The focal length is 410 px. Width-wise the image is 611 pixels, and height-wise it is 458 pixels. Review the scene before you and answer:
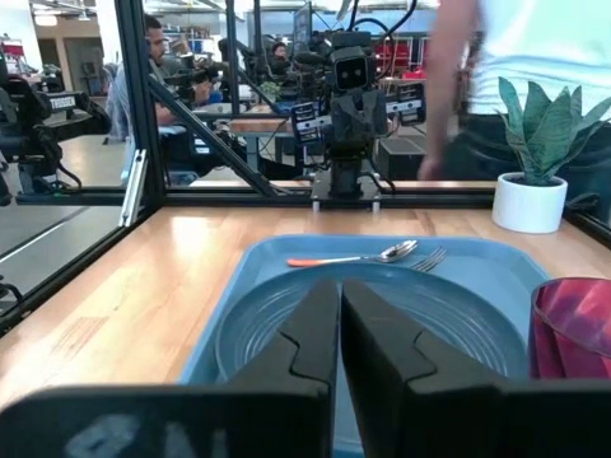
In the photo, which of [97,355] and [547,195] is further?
[547,195]

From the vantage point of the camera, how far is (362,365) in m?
0.086

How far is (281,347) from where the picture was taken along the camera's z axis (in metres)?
0.069

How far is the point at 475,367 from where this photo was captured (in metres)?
0.064

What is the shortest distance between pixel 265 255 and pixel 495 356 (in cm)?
30.2

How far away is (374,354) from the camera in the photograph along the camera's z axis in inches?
2.99

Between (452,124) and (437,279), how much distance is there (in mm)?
603

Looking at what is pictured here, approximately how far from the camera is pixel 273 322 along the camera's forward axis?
38.8 cm

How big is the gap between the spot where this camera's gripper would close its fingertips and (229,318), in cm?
27.2

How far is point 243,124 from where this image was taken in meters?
2.360

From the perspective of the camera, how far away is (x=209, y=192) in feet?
2.710

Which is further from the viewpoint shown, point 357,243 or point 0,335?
point 357,243

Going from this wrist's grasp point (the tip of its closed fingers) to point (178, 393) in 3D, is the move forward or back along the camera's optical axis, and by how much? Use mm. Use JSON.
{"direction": "back", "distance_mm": 74}

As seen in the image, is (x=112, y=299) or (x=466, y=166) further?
(x=466, y=166)

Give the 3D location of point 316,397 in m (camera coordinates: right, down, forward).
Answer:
(0.001, 0.015, 0.036)

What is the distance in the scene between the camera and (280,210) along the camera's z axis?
761mm

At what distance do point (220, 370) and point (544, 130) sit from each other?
574mm

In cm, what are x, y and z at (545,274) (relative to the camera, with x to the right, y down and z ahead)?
(26.9, 5.1, 46.6)

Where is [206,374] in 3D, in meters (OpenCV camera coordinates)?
(-0.076, 0.112, 0.316)

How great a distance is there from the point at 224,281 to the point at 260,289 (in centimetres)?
9.8

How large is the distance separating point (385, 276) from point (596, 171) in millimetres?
557

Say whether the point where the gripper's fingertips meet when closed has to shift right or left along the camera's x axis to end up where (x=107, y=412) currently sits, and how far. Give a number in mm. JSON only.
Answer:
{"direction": "left", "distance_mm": 27}

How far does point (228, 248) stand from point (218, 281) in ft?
0.350

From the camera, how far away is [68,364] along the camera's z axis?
0.355m

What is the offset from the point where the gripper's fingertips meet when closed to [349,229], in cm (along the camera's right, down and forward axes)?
(6.0, -1.8, 55.0)

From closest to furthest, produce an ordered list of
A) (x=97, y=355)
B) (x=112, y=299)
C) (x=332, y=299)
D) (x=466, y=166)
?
1. (x=332, y=299)
2. (x=97, y=355)
3. (x=112, y=299)
4. (x=466, y=166)

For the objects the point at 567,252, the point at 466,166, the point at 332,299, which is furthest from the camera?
the point at 466,166
